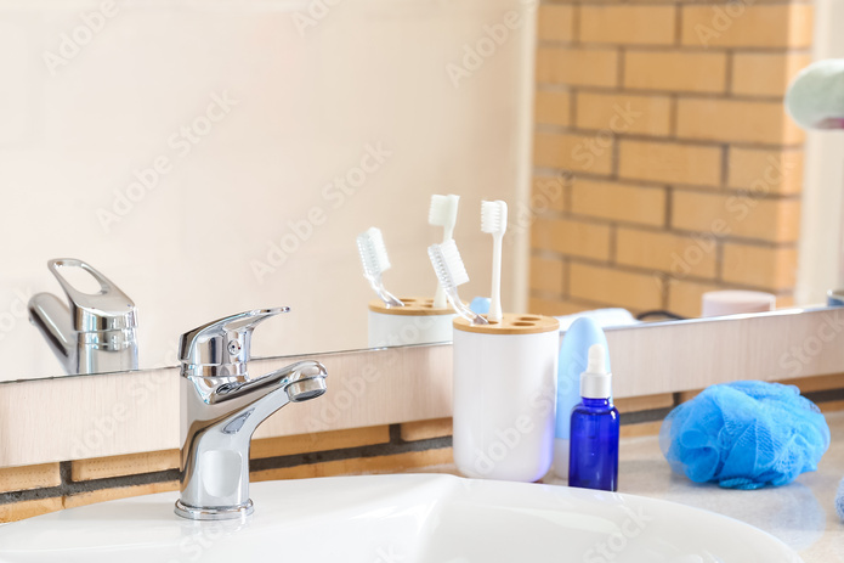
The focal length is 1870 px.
How far from the camera would you say the blue loofah is? [meters]
1.31m
I want to know how far the point at column 43, row 401 is from the camera. [meters]
1.26m
I want to know how far the point at column 707, row 32 is from the camera. [meters]
1.46m
how far away is the point at column 327, row 435 from the camera in this shot
[meters]
1.37m
How far back from the lens is the point at column 747, row 29? [meters]
1.47m
